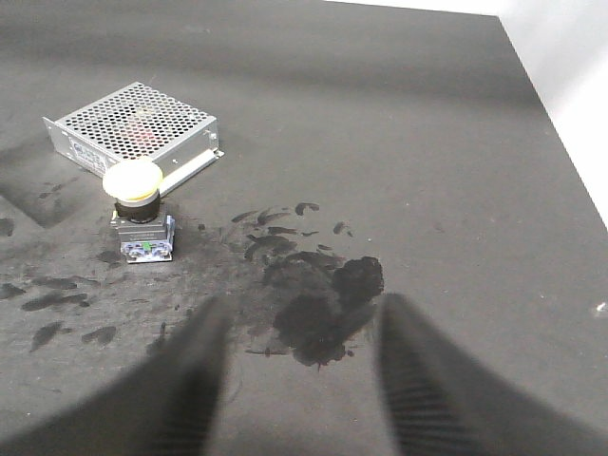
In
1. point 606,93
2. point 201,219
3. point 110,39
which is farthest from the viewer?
point 110,39

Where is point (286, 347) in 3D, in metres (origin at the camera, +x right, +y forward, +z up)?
(-0.011, 0.320, -0.092)

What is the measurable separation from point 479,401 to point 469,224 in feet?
1.167

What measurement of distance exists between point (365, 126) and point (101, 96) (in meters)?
0.301

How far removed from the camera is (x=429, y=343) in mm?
108

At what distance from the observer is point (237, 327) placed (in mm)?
329

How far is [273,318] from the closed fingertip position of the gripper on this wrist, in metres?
0.221

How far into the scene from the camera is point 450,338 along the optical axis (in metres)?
0.325

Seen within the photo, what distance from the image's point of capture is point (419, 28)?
0.730 meters

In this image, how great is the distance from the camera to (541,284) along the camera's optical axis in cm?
37.3

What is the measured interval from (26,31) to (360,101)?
46.8cm

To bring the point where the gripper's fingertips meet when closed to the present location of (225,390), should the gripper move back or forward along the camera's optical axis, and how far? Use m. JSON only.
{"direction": "forward", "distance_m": 0.176}

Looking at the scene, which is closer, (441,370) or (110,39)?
(441,370)

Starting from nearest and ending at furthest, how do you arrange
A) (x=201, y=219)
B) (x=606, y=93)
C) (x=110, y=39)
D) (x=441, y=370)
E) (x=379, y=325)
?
1. (x=441, y=370)
2. (x=379, y=325)
3. (x=201, y=219)
4. (x=606, y=93)
5. (x=110, y=39)

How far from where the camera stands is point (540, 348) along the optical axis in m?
0.331

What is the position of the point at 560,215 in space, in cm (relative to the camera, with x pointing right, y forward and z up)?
(23.5, 43.4, -0.3)

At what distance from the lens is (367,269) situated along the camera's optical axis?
0.374 metres

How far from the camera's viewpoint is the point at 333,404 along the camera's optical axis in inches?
11.58

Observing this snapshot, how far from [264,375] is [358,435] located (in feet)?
0.224

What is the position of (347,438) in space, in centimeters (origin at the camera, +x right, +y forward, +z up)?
(2.6, 28.0, -13.4)

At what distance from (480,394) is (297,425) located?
225 millimetres

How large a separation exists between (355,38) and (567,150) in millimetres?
333

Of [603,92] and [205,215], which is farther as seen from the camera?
[603,92]

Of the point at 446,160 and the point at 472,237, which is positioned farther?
the point at 446,160

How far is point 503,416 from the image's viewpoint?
0.073 m

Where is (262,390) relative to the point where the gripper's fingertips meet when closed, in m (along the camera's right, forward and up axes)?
(-0.026, 0.177, -0.083)

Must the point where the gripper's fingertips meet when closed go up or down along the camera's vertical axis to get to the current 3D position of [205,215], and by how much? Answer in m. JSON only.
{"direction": "up", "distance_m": 0.027}
